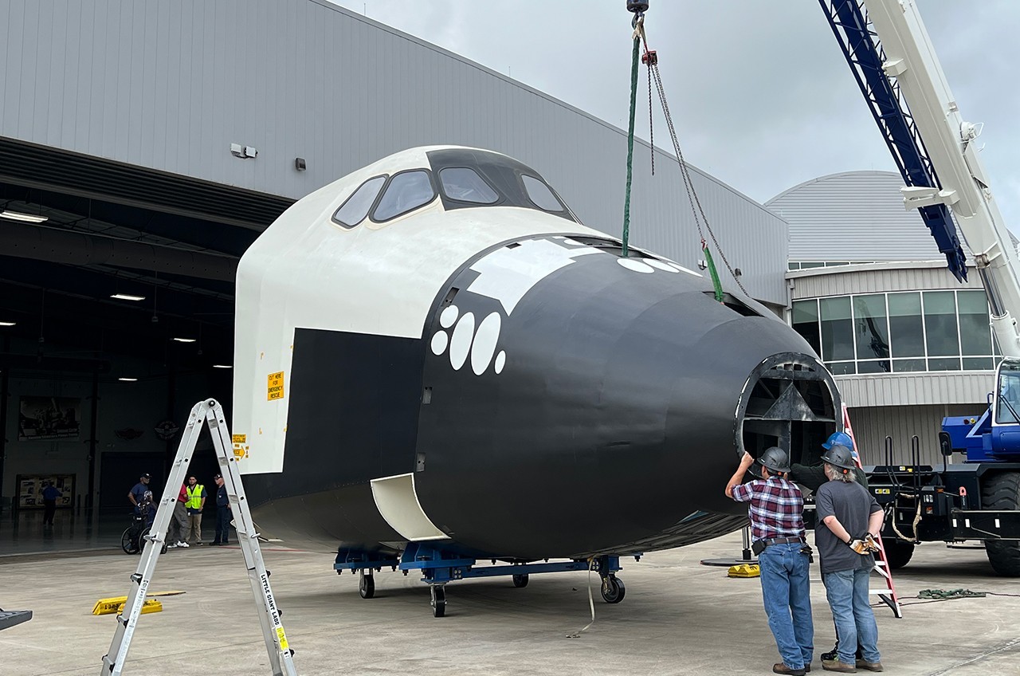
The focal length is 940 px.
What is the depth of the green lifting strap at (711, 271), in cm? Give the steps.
Opposite edges: (703, 240), (720, 302)
Actual size ≈ 41.9 cm
Apparent size = √((720 - 703)² + (302 - 240)²) = 64 px
Depth = focal length × actual size / apparent size = 940 × 41.9 / 64 = 615.4 cm
